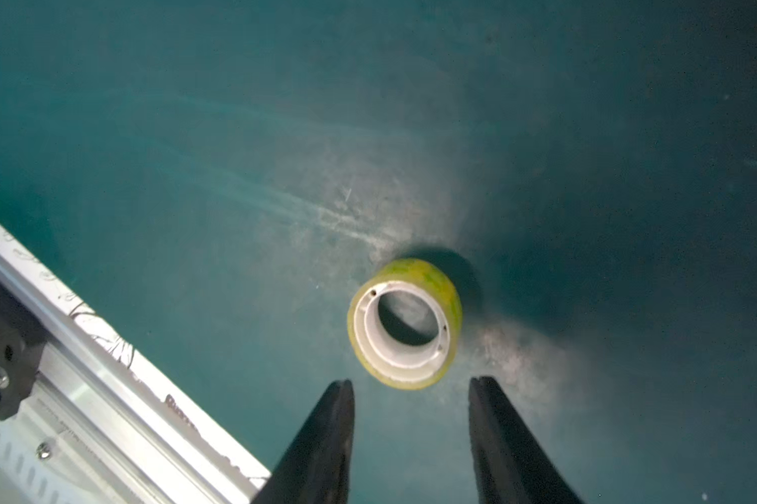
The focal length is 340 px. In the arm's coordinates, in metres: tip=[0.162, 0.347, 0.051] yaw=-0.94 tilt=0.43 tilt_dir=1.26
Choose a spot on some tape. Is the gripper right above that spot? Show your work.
Tape: pixel (404, 323)
Spot straight below the gripper: (423, 361)
Gap right in the image ≈ -0.011 m
Gap up in the image ≈ 0.007 m
Image right, in the arm's axes = (cos(yaw), sin(yaw)) = (cos(-0.94), sin(-0.94)) = (0.590, -0.808)
Image up, in the arm's axes = (-sin(yaw), cos(yaw)) = (0.808, 0.590)
Move = gap right × image right + gap up × image up = -0.011 × (0.590, -0.808) + 0.007 × (0.808, 0.590) = (-0.001, 0.013) m
Target = tip + move = (0.162, 0.347) + (-0.001, 0.013) = (0.161, 0.360) m
Length of the move = √((-0.001)² + 0.013²) = 0.013 m
Lined up (within 0.02 m)? 0.013 < 0.02, so yes
